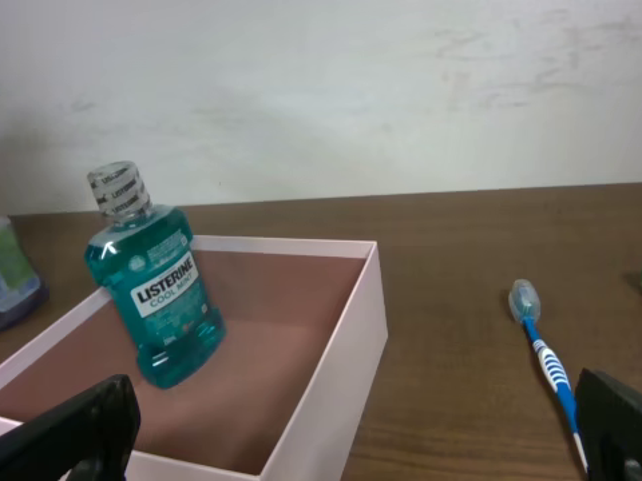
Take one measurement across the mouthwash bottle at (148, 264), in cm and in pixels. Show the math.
True size ≈ 17.3 cm
Opposite edges: (100, 168), (199, 367)
Size in the image = √((199 - 100)² + (367 - 168)²) = 222 px
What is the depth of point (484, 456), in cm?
26.2
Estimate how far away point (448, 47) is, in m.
0.523
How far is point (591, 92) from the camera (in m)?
0.519
